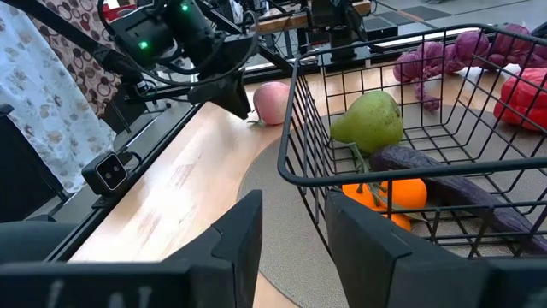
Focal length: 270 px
How far must I translate sideways so my jaws align with the pear, in metres?
Right 0.106 meters.
Question for the scene: gripper goes 0.41 meters ahead in its facing direction — is the pear still beyond it? Write 1 for yes and 0 for no.
0
Figure out the distance from the fingertips to the eggplant. Answer in metres.
0.198 meters.
How far the fingers are from the basket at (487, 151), in metres?
0.324 meters.
